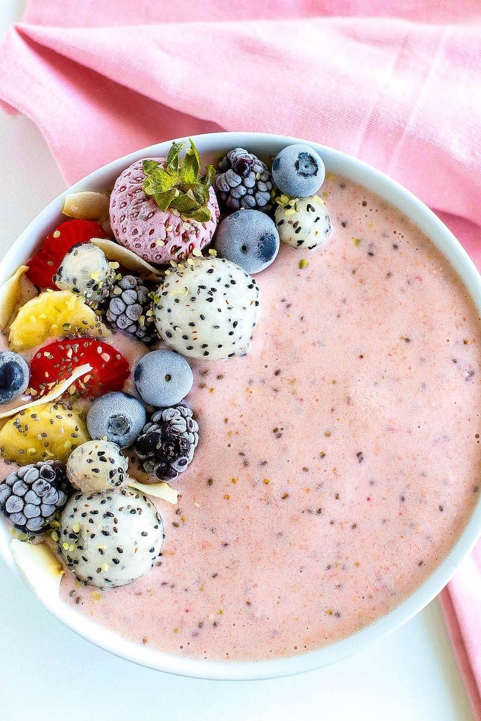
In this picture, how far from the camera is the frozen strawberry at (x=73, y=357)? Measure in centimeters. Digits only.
28.9
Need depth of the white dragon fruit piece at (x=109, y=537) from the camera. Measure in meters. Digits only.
0.284
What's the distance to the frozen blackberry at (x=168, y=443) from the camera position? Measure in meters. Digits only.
0.283
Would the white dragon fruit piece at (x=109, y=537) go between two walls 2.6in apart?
yes
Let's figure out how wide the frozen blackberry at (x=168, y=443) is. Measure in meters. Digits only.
0.021
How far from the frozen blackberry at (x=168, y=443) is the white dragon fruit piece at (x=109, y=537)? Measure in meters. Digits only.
0.030
